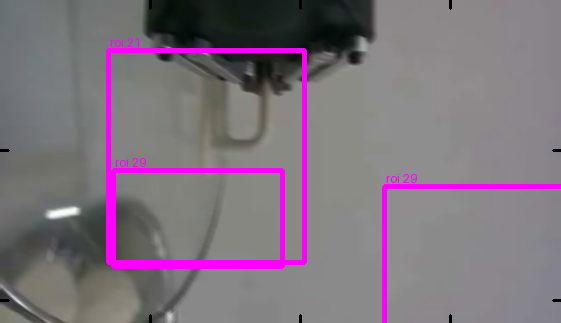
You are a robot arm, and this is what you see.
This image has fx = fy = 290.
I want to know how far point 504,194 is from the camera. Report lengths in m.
0.588
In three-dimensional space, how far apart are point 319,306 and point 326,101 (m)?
0.393
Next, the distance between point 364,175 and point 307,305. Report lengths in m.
0.272
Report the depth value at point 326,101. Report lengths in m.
0.559
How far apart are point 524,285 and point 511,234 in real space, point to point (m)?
0.107
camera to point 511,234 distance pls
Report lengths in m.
0.588
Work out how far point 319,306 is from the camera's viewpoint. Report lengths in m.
0.549
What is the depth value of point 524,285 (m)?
0.588
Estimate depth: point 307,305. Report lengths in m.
0.550
